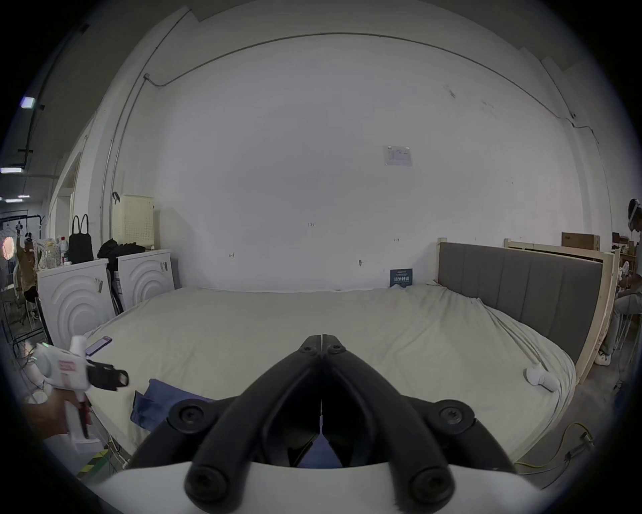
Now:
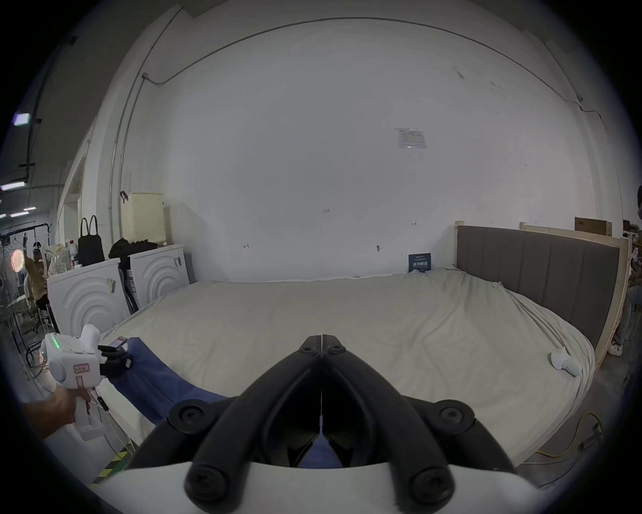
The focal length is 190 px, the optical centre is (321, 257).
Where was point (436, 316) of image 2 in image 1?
[411, 331]
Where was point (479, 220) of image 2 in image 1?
[463, 237]
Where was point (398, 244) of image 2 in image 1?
[380, 259]
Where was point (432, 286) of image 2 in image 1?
[411, 301]
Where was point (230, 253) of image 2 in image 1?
[216, 261]
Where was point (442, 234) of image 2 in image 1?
[424, 250]
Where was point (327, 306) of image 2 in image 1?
[305, 318]
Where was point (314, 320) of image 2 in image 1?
[291, 331]
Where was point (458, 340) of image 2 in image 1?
[430, 354]
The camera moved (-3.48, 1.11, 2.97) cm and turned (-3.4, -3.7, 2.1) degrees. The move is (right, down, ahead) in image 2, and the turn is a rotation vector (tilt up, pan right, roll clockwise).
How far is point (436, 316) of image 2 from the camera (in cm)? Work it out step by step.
In image 1: (411, 331)
Lens distortion: too large to triangulate
Estimated depth ≈ 59.8 cm
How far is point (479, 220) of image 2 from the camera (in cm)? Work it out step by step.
In image 1: (463, 237)
Lens distortion: too large to triangulate
Estimated depth ≈ 114.1 cm
